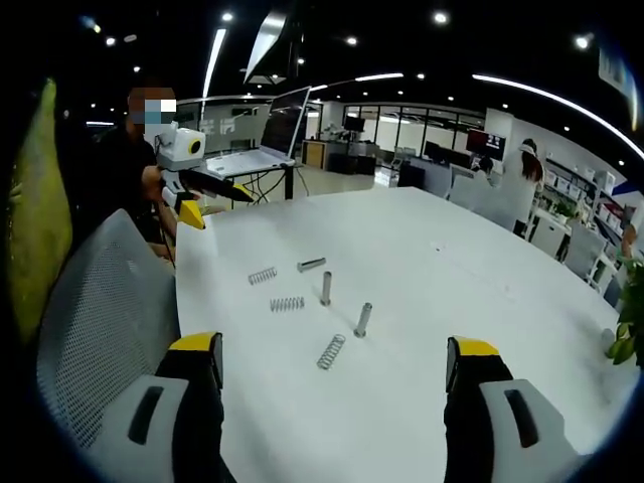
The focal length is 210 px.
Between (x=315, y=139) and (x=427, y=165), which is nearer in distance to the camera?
(x=427, y=165)

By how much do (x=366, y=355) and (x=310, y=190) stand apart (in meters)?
3.30

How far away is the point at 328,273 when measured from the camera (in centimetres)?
30.2

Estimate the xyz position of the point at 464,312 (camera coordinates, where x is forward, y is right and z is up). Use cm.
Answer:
(32.2, 24.4, -12.2)

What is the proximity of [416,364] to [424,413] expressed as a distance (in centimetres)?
7.3

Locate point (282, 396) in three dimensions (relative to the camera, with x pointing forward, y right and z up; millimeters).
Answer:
(189, -54, -168)

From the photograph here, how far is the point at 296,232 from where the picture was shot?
1.731 feet

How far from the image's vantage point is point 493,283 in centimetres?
40.1

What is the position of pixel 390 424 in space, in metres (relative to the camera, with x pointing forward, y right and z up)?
(0.165, 0.065, -0.194)

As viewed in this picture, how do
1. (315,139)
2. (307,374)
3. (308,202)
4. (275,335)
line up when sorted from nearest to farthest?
(307,374) < (275,335) < (308,202) < (315,139)

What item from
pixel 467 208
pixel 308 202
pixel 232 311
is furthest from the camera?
pixel 467 208

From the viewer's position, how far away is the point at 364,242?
1.702 ft

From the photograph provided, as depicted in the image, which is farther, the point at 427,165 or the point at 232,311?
the point at 427,165

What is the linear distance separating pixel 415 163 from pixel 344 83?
2804mm

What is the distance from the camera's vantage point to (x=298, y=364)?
230mm

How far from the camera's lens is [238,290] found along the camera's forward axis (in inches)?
13.03

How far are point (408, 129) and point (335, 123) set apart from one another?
6.717ft

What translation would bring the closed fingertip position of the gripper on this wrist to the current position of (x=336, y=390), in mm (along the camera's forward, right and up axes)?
(78, 2, -104)

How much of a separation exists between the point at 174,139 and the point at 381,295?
0.43m

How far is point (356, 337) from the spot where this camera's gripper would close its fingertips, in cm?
16.6

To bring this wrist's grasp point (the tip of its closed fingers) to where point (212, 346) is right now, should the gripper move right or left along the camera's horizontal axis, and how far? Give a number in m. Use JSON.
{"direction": "left", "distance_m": 0.062}

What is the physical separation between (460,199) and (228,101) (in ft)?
19.41

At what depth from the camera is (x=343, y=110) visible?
17.510ft

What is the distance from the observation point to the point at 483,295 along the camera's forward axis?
1.193ft

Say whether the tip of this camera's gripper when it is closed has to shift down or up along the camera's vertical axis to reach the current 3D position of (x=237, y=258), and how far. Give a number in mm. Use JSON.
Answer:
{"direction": "up", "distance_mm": 36}

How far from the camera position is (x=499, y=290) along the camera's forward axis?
0.38 meters

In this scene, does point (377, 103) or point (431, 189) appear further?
point (377, 103)
